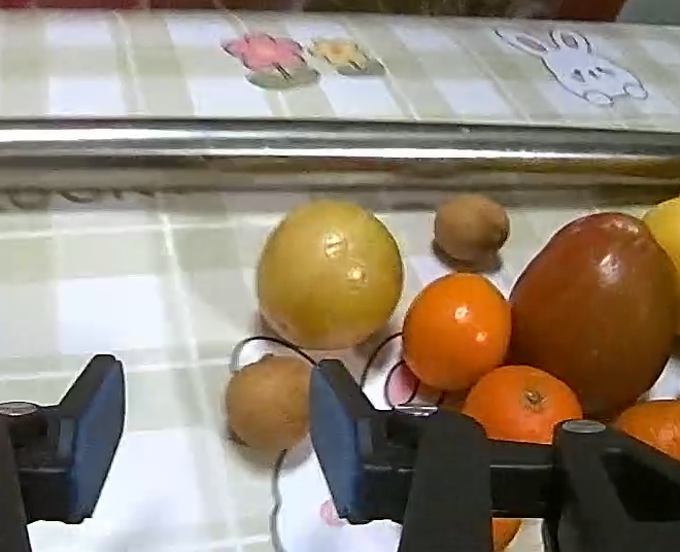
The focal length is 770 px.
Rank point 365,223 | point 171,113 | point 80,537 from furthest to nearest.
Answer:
point 171,113
point 365,223
point 80,537

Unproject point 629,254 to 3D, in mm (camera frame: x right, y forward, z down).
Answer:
(93, 235, -5)

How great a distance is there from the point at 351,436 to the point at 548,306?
146 millimetres

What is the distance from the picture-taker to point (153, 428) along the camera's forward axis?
0.21 meters

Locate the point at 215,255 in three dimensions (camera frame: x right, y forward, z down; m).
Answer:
(-0.043, 0.266, -0.007)

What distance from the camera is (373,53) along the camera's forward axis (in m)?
0.40

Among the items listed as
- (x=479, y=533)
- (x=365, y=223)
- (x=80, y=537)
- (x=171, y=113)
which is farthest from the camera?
(x=171, y=113)

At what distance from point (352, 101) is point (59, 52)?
5.60 inches

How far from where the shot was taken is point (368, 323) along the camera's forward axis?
23.4 cm

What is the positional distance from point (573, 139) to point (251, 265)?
158mm

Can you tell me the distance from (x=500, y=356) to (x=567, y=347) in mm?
21

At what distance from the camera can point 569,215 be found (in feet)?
1.09

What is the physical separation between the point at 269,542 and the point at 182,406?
4.9 centimetres

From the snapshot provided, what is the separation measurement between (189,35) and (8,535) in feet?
1.11

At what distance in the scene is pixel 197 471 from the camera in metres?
0.21

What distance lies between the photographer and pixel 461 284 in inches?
9.52

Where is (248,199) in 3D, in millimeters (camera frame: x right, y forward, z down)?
(-34, 290, -29)

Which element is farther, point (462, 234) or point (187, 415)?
point (462, 234)

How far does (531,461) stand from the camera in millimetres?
100

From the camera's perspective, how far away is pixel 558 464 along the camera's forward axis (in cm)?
9.5

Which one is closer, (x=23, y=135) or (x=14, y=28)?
(x=23, y=135)

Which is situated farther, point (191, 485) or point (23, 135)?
point (23, 135)

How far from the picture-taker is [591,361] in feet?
0.76
